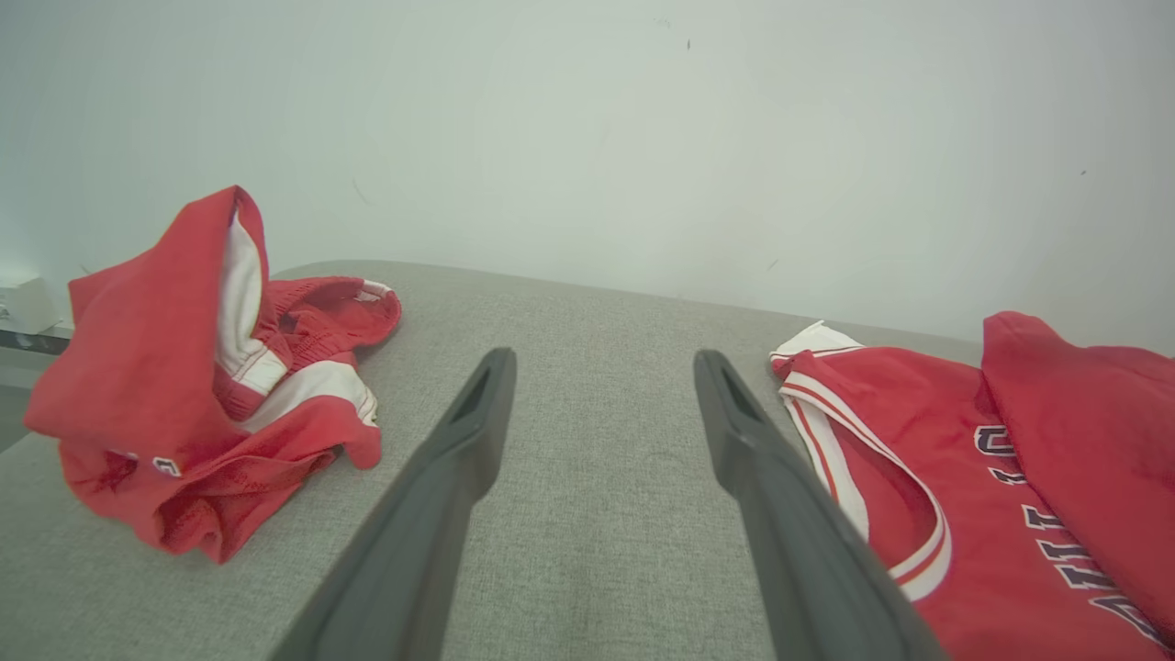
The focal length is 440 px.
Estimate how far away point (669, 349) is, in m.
0.36
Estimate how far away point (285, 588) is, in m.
0.18
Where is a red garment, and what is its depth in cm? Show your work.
Pixel: (202, 396)
Opposite edges: (140, 255), (296, 489)
Size in the image = √((296 − 140)² + (489 − 255)²) = 281 px
Actual size ≈ 12.4 cm
Depth = focal length × actual size ÷ size in the image = 440 × 12.4 ÷ 281 = 19.4 cm
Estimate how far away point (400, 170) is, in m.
0.59
